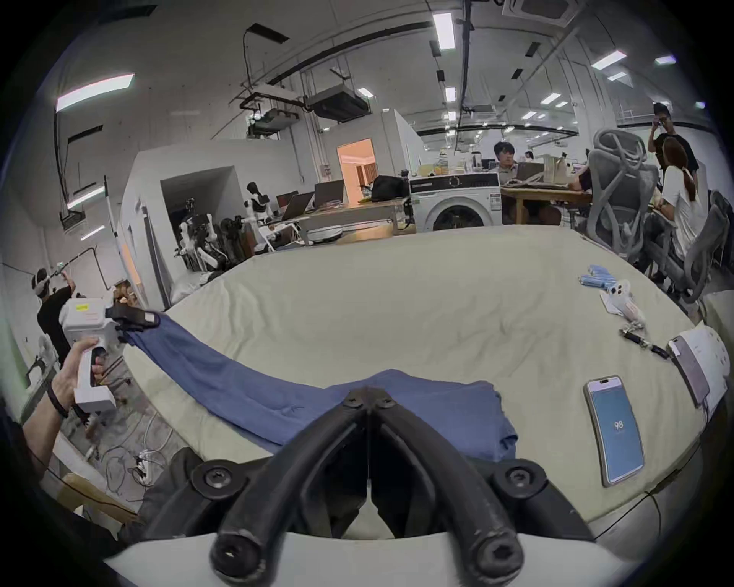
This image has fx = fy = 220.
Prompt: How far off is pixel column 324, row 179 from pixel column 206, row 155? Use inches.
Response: Just about 135.6 in.

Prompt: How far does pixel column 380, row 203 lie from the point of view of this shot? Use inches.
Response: About 48.9 in from the camera.

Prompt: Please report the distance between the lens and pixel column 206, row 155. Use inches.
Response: The depth is 128.4 in.

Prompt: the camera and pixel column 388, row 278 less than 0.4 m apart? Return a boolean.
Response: False

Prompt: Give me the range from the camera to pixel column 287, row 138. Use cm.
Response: Approximately 511.9 cm.

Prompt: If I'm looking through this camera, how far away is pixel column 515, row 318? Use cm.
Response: That's 34.1 cm.

